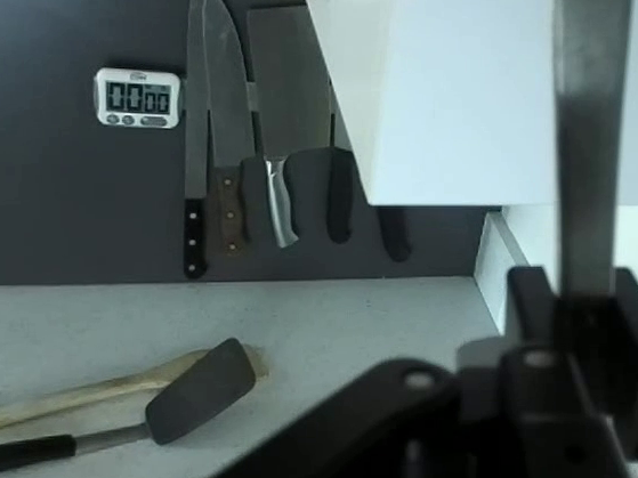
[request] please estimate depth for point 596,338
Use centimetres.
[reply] 14.9 centimetres
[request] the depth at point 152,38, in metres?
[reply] 0.910 metres
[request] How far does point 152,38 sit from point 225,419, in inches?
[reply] 16.0 inches
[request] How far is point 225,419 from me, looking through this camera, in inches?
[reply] 34.8 inches
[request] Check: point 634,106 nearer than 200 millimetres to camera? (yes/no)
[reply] No
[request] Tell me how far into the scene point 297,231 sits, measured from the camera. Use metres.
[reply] 1.046 metres
